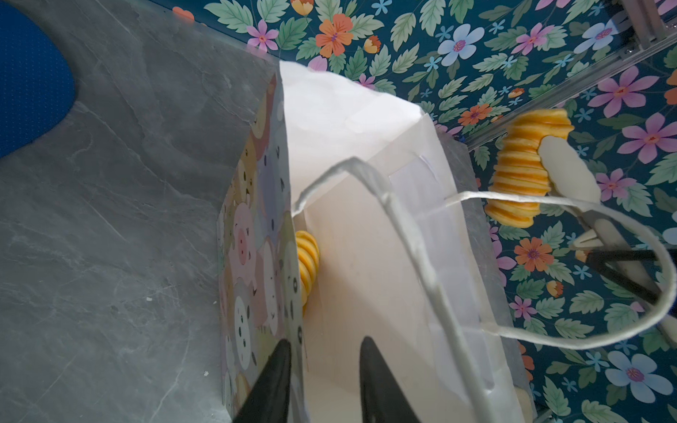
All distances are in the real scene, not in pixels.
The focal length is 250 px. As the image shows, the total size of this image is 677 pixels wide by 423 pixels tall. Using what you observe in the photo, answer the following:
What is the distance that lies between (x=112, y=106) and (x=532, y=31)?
758 mm

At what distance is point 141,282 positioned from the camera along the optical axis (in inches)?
10.55

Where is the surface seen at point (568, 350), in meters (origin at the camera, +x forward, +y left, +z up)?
(0.630, -0.570, -0.323)

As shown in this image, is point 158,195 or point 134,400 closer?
point 134,400

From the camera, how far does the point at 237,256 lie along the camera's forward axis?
19.9 centimetres

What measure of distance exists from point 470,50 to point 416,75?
0.372 feet

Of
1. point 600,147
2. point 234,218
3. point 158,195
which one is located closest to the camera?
point 234,218

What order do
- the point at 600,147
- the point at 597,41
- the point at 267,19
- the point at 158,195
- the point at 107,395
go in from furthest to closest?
1. the point at 600,147
2. the point at 597,41
3. the point at 267,19
4. the point at 158,195
5. the point at 107,395

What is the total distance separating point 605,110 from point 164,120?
3.062ft

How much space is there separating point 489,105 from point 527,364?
2.235 ft

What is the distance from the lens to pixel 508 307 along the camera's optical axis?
2.222ft

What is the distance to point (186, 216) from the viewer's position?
311mm

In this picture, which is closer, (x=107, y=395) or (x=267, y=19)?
(x=107, y=395)

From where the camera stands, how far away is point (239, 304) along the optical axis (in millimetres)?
200

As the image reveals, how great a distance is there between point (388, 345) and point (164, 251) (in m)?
0.27

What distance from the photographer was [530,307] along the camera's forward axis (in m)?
0.70

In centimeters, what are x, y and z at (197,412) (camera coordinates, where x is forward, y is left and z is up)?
(26.4, 15.7, -21.0)

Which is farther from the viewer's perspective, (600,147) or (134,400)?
(600,147)

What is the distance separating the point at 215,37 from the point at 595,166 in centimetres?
88.1

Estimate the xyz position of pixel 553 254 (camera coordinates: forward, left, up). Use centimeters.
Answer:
(67.1, -56.7, -10.6)

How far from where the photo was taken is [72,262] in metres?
0.24

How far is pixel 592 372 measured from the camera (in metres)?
0.59

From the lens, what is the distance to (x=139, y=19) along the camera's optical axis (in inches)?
13.79
